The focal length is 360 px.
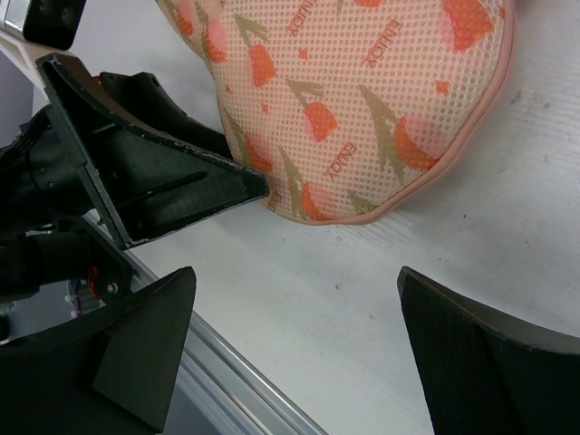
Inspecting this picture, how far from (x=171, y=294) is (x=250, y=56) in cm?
15.1

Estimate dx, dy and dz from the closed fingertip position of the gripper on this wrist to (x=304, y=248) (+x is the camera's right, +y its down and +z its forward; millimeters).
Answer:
(7, 2, 129)

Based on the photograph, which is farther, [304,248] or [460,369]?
[304,248]

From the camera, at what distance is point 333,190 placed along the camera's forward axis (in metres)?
0.199

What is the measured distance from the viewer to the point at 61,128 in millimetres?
181

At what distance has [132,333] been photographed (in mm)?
93

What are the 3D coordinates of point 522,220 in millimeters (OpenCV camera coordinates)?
(122, -1, 191)

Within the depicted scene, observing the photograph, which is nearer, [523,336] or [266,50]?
[523,336]

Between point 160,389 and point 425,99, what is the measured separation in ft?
0.518

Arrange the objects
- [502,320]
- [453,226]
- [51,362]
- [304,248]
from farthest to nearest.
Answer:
[304,248], [453,226], [502,320], [51,362]

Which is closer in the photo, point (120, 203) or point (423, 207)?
point (120, 203)

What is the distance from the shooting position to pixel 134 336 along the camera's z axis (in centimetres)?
9.4

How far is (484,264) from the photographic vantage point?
0.204 meters

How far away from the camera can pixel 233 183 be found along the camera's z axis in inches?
7.86

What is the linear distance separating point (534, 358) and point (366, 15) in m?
0.166

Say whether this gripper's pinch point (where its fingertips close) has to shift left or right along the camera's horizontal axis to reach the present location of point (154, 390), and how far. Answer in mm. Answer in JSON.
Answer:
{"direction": "left", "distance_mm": 42}

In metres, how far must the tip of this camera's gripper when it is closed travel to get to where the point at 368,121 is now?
0.085

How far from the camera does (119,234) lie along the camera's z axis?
0.190 metres

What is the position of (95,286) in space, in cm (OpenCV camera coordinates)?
(-26.2, 8.3, 45.9)

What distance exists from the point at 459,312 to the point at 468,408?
0.077 ft

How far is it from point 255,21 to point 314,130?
0.072 m

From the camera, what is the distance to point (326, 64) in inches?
7.39

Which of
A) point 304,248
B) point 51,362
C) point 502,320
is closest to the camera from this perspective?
point 51,362

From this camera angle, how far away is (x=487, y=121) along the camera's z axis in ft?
0.647

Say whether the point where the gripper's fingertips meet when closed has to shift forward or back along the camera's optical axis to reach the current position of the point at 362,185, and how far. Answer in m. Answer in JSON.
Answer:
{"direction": "forward", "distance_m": 0.040}

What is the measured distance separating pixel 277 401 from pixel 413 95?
10.52 inches

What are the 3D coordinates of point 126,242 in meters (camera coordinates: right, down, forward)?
(-0.092, 0.010, 0.191)
